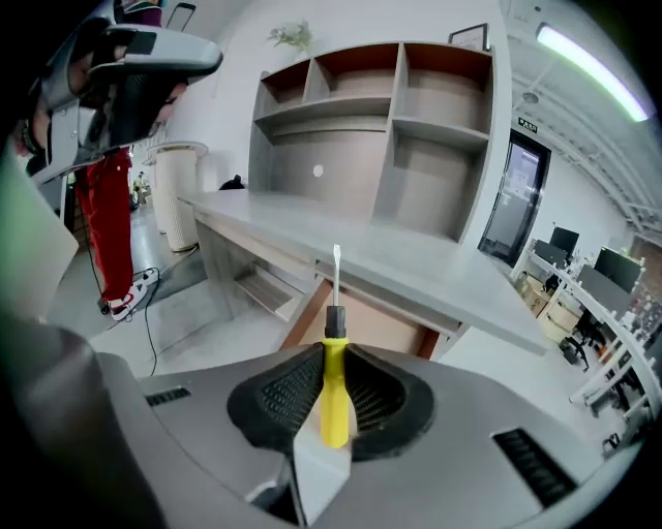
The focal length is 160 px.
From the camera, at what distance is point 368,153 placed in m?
0.481

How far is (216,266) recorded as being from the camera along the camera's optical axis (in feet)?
1.960

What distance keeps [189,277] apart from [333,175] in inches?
35.16

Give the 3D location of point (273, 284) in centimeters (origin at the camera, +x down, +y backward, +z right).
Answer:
(9.2, -72.9, -29.3)

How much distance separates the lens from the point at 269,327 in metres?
0.759

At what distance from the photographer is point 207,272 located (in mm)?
571

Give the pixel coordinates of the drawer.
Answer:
(363, 320)

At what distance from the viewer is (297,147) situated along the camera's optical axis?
60.7cm

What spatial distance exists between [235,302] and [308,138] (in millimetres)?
880

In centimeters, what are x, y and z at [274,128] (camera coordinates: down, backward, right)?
(-68.4, -59.8, -29.3)

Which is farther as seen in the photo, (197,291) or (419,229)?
(197,291)

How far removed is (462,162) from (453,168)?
0.037 metres

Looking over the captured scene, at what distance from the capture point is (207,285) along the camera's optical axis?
64.9 centimetres

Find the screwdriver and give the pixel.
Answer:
(333,393)

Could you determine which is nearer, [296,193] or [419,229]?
[419,229]

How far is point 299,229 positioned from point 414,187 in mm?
454

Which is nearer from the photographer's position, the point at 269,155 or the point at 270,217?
the point at 270,217

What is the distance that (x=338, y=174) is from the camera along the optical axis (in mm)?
571

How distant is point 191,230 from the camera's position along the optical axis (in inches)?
34.02
